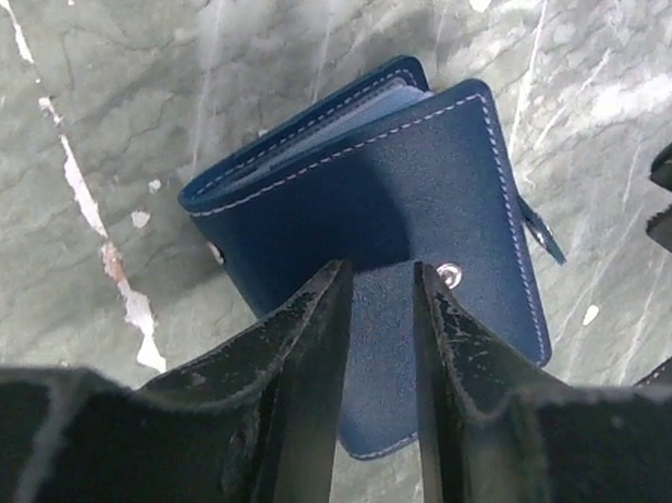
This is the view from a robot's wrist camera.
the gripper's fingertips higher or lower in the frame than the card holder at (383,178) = lower
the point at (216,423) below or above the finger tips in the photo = below
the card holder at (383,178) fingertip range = 2.6 centimetres
